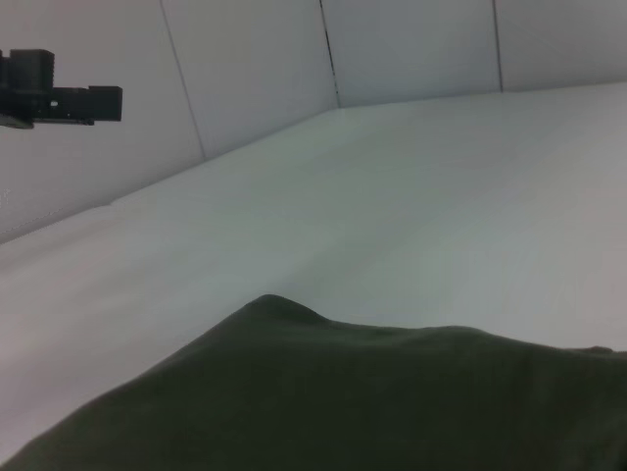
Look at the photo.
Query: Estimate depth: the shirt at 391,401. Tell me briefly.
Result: Close to 30.4 centimeters.
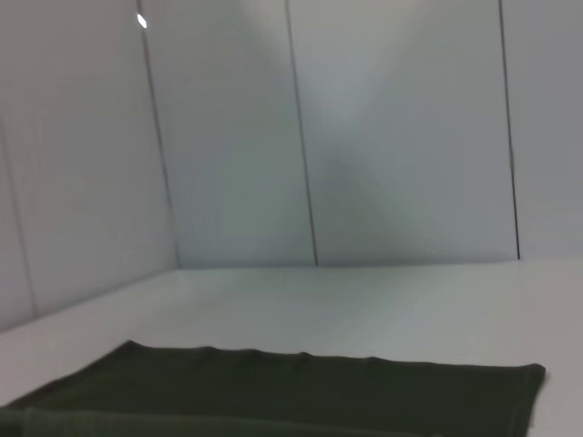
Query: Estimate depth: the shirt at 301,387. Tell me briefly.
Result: Close to 56.0 centimeters.
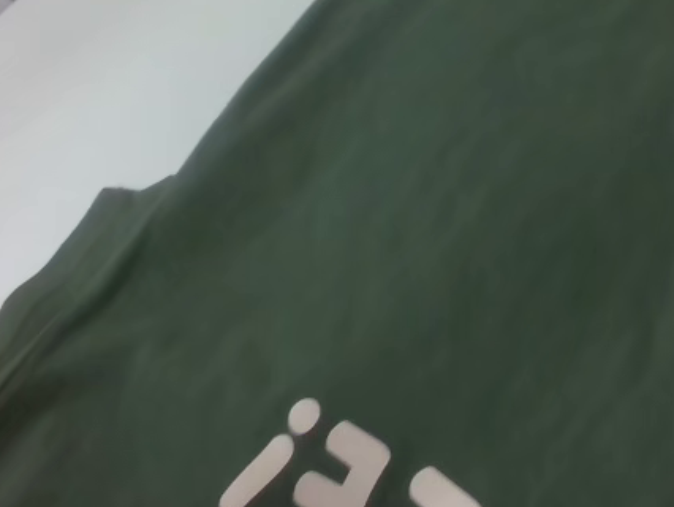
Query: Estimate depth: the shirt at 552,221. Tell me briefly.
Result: Close to 36.0 centimeters.
